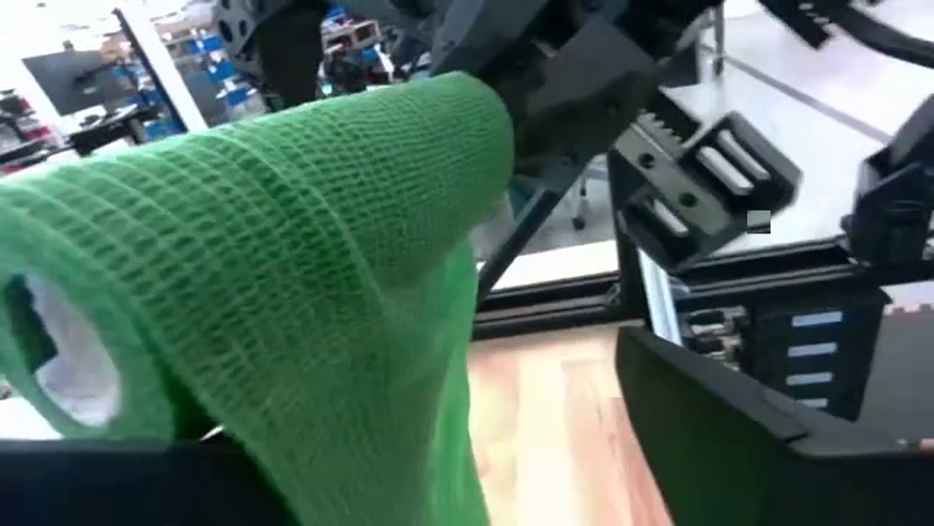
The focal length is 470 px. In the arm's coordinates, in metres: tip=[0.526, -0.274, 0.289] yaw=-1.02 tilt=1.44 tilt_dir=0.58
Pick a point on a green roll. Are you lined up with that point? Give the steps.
Green roll: pixel (238, 271)
Where the gripper would land if it went straight down: below the picture
Gap right in the picture: about -0.027 m
Gap up in the picture: about -0.037 m, after correcting for the viewing angle (in raw pixels, the point is above the landing spot)
Picture right, in the arm's axes = (cos(yaw), sin(yaw)) = (cos(-1.02), sin(-1.02)) = (0.523, -0.852)
Picture up, in the arm's axes = (-sin(yaw), cos(yaw)) = (0.852, 0.523)
Move = gap right * picture right + gap up * picture up = -0.027 * (0.523, -0.852) + (-0.037) * (0.852, 0.523) = (-0.046, 0.004) m
Goal = tip + move = (0.526, -0.274) + (-0.046, 0.004) = (0.480, -0.270) m
Length of the move = sqrt((-0.046)^2 + 0.004^2) = 0.046 m
Lined up (within 0.02 m)? 0.046 >= 0.02, so no
